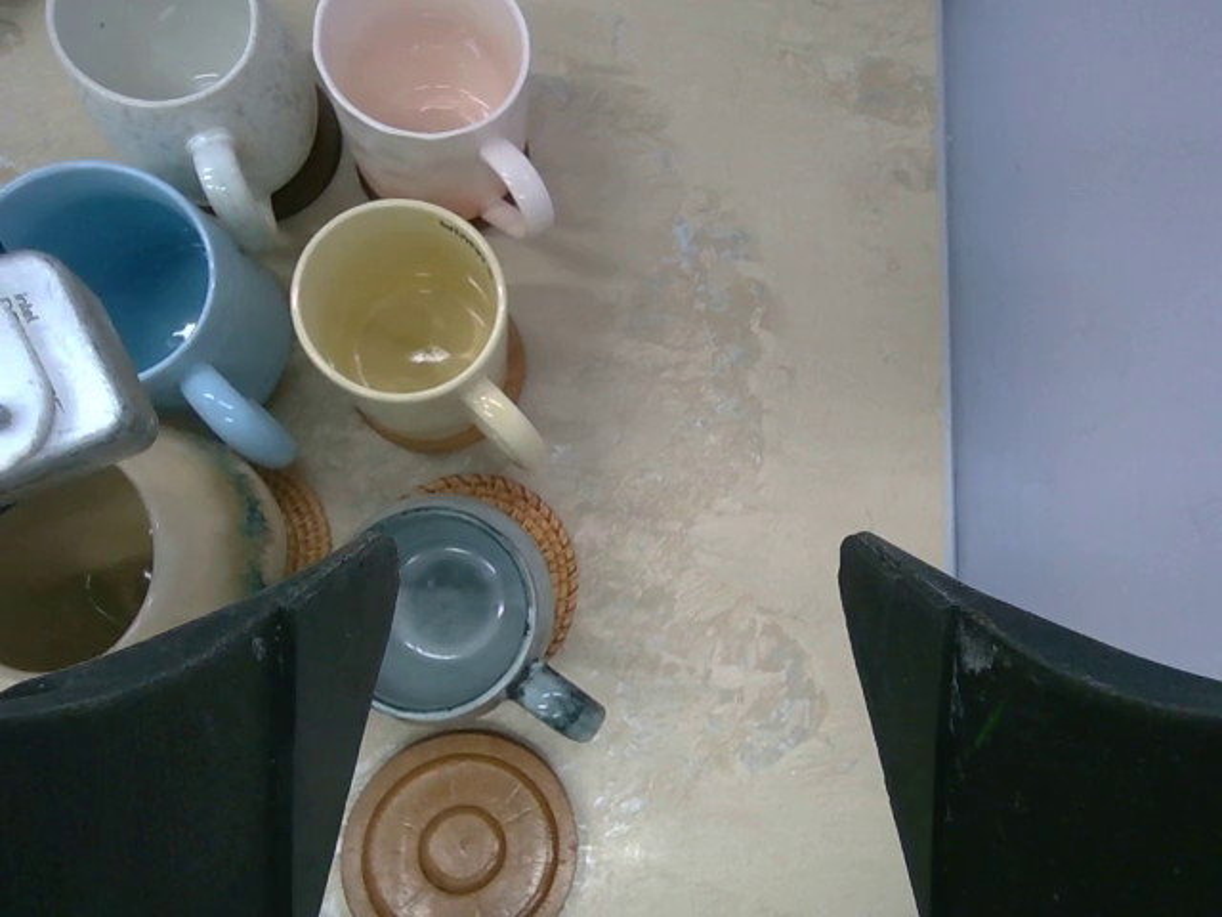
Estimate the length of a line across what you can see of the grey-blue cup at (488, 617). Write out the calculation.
True size ~ 7.6 cm
Edge pixels: (488, 507), (488, 707)
Size in pixels = 707 - 507 = 200 px
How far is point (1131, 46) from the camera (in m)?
0.345
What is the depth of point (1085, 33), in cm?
37.2
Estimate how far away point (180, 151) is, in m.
0.308
